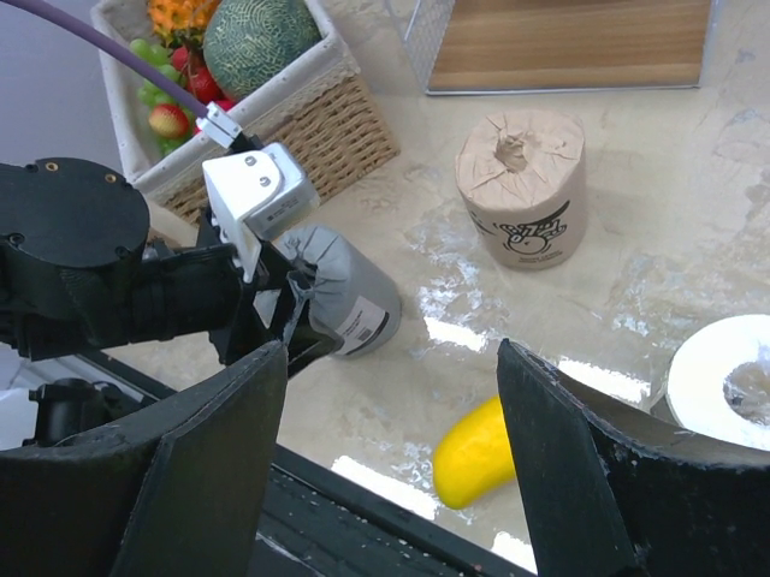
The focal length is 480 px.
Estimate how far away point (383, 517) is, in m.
0.44
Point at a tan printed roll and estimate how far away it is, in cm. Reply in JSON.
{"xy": [520, 165], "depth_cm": 38.0}
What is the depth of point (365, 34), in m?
0.68
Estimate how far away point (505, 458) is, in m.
0.37
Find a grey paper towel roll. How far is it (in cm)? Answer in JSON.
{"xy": [356, 301], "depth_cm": 41.7}
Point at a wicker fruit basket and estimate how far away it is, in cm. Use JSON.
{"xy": [317, 107], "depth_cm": 47.7}
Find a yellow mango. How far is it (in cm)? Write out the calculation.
Pixel: (472, 459)
Edges: (456, 426), (493, 488)
Apparent size = sqrt((493 - 456)^2 + (488 - 426)^2) = 72 px
Physical size: about 5.6 cm
Distance from the camera = focal length * physical size / apparent size = 480 * 5.6 / 72 = 37.3 cm
